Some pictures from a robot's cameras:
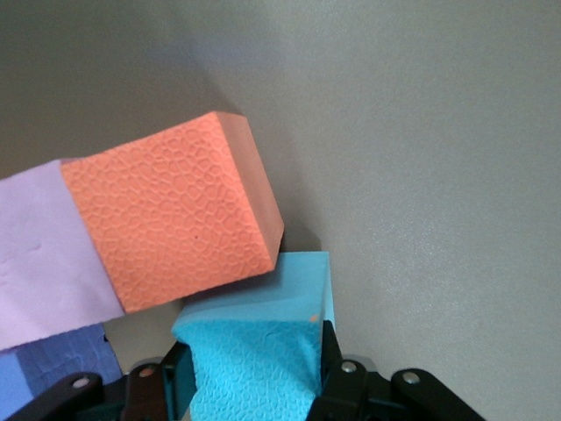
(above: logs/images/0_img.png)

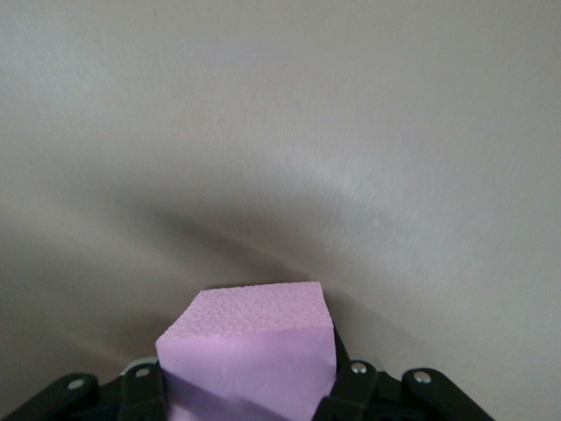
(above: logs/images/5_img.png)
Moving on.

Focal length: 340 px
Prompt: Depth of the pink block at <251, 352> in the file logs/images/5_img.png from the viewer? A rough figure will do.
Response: around 0.11 m

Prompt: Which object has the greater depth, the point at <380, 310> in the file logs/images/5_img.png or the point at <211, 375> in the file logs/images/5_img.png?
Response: the point at <380, 310> in the file logs/images/5_img.png

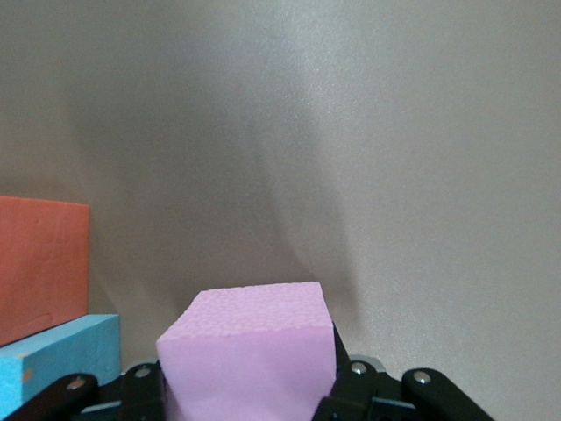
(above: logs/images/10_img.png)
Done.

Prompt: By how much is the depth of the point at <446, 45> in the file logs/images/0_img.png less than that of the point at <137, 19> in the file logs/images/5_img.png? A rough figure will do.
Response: 0.03 m

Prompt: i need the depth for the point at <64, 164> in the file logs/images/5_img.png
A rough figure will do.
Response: around 0.19 m

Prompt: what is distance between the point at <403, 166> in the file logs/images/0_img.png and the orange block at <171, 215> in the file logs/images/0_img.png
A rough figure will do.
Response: around 0.12 m

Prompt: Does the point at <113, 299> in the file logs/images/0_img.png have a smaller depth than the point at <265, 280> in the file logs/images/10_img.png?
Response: yes

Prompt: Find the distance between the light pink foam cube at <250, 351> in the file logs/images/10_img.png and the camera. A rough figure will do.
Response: around 0.11 m

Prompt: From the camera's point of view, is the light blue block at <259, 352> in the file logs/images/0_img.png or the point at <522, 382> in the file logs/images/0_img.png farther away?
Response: the point at <522, 382> in the file logs/images/0_img.png

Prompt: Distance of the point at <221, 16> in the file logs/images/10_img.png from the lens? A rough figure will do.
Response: around 0.19 m

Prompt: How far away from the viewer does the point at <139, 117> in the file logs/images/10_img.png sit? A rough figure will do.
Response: around 0.19 m

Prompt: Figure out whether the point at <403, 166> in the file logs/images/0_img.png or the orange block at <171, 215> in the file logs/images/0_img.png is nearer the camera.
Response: the orange block at <171, 215> in the file logs/images/0_img.png

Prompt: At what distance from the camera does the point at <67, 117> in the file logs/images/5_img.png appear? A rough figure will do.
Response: around 0.19 m

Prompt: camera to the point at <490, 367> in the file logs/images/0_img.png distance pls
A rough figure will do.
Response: around 0.19 m

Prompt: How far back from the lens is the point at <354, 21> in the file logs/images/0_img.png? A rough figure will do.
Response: around 0.16 m

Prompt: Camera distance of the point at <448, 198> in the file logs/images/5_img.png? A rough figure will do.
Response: around 0.18 m

